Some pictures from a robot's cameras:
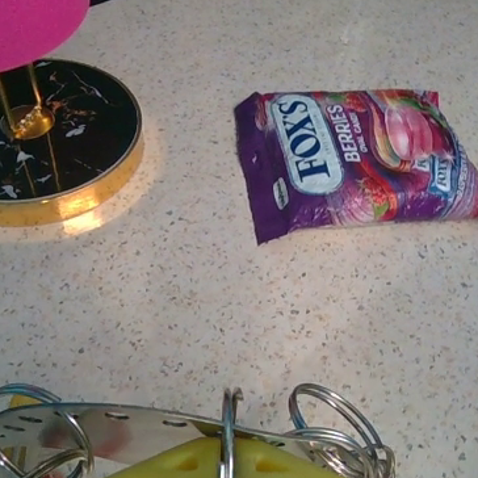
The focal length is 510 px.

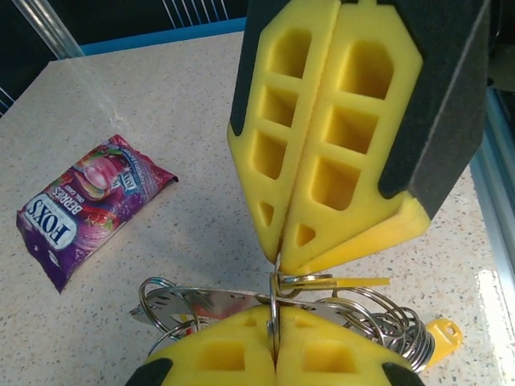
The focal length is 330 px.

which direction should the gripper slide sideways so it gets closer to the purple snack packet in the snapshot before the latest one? right
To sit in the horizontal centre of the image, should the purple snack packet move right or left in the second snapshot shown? right
